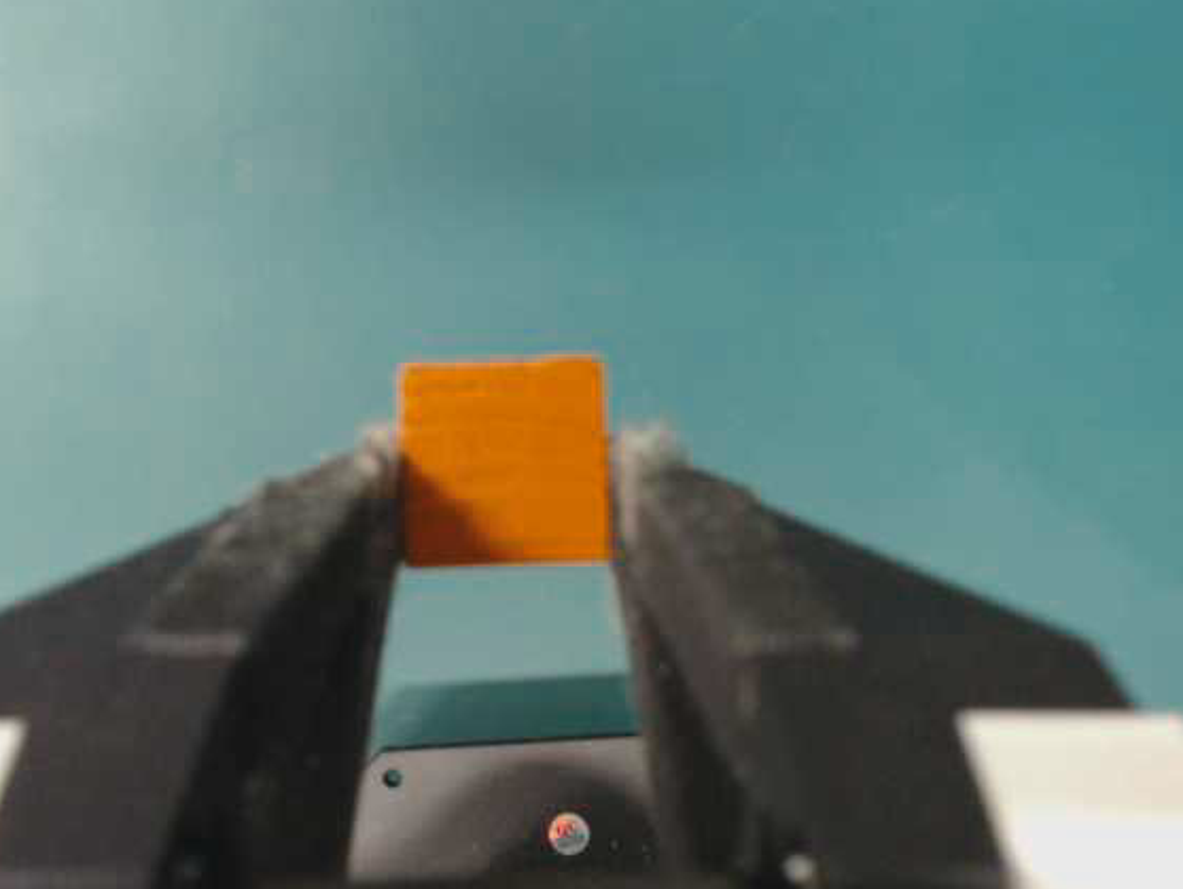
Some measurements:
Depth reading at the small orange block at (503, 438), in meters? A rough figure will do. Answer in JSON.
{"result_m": 0.16}
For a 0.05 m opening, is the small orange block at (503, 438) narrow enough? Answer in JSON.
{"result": true}
